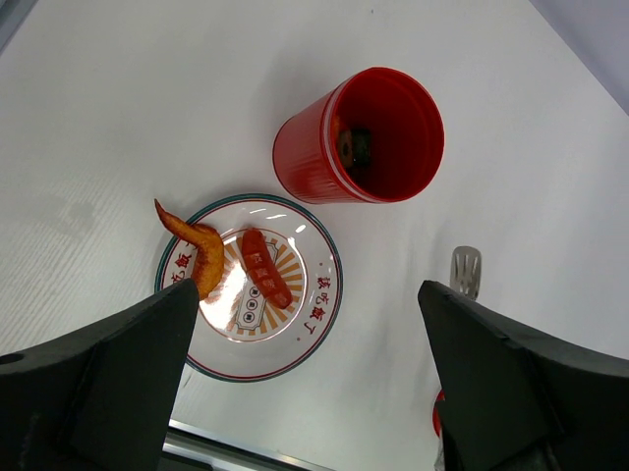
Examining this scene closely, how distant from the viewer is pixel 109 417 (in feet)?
0.276

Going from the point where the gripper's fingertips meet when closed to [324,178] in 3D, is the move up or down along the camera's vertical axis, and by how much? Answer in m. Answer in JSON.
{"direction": "up", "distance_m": 0.071}

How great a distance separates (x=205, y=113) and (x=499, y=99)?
16.14 inches

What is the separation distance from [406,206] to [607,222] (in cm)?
41.8

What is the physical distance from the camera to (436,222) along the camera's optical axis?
1.688 ft

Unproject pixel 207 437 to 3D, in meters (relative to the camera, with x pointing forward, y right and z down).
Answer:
(0.418, -0.119, 0.218)

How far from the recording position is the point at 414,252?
0.504 meters

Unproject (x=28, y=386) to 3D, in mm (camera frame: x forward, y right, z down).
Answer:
(60, -46, 23)

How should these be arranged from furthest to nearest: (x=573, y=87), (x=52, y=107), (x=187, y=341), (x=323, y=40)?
(x=573, y=87) → (x=323, y=40) → (x=52, y=107) → (x=187, y=341)

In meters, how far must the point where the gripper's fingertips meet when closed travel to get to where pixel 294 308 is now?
0.298

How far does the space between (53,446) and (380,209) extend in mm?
438

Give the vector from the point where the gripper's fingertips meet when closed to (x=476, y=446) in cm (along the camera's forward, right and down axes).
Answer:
(-5.0, 4.4, 3.5)

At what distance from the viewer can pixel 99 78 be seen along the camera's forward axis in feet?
1.167

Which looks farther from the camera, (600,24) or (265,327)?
(600,24)

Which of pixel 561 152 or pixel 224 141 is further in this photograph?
pixel 561 152

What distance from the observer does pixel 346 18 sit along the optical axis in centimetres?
44.6

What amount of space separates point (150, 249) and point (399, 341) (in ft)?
1.071

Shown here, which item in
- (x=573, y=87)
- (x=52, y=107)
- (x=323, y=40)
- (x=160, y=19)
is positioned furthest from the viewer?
(x=573, y=87)

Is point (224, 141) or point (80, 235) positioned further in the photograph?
point (224, 141)

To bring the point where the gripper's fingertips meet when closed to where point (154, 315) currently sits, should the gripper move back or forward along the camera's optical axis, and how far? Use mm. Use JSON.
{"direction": "back", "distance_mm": 42}

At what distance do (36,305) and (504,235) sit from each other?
581 mm

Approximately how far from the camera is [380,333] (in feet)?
1.613

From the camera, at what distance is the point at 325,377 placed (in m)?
0.466

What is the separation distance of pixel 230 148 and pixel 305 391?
293mm

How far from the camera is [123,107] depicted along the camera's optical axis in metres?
0.365

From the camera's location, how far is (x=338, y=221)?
45.9cm

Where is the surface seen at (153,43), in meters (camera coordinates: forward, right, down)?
(0.371, -0.159, -0.191)
